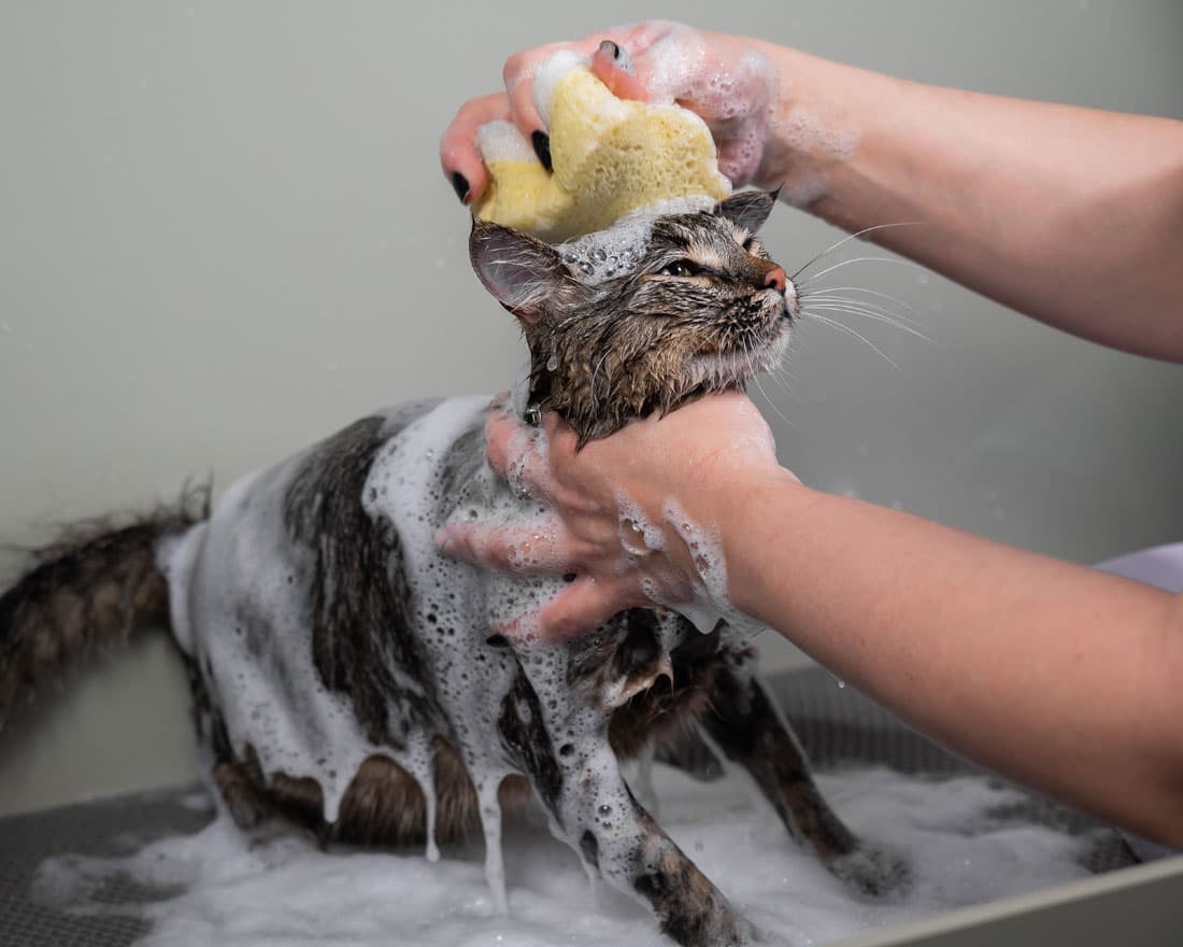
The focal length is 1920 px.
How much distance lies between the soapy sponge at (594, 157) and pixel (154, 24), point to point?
36.5 centimeters

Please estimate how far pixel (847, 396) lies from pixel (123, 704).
47.5 centimeters

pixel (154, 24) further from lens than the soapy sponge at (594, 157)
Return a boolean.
true

